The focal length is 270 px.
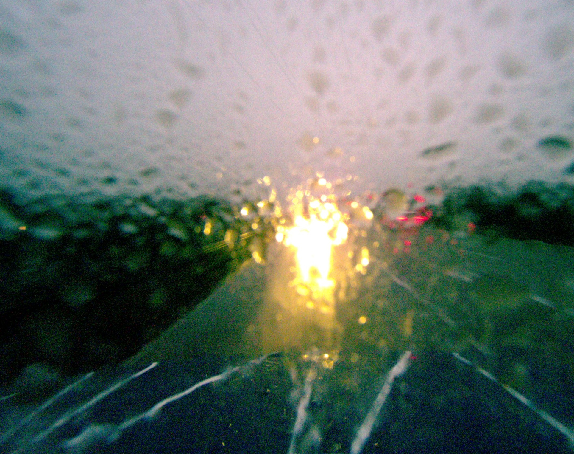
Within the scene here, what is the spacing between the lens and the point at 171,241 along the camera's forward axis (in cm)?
1146

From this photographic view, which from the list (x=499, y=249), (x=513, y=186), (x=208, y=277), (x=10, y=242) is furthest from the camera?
(x=10, y=242)

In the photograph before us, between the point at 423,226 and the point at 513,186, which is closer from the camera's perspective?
the point at 423,226

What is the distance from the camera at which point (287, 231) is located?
24387mm

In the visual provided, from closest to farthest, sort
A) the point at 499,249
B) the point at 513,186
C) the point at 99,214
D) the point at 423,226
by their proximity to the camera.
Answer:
the point at 499,249 < the point at 423,226 < the point at 99,214 < the point at 513,186

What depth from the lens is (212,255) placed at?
858cm

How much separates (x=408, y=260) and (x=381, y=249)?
2843mm

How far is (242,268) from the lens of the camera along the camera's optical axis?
355 inches

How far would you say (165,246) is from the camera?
11.5m

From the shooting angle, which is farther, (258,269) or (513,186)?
(513,186)

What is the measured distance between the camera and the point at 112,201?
156ft

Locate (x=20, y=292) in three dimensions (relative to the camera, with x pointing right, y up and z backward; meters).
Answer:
(-5.85, -1.44, -6.82)

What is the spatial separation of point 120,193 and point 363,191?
53229 mm

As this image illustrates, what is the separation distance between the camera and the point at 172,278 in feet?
23.8

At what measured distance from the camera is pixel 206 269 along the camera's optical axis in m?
8.79

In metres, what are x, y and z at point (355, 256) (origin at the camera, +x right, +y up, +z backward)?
(2.60, -1.09, -9.90)

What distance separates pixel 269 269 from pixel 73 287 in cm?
507

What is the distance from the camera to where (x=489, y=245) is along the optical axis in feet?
35.9

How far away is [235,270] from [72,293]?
3.92 m

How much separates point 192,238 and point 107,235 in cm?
501

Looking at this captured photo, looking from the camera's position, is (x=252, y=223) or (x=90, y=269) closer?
(x=90, y=269)

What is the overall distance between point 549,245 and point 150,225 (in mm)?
15183

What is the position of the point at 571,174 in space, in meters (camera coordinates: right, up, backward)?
(47.60, 8.69, -39.85)
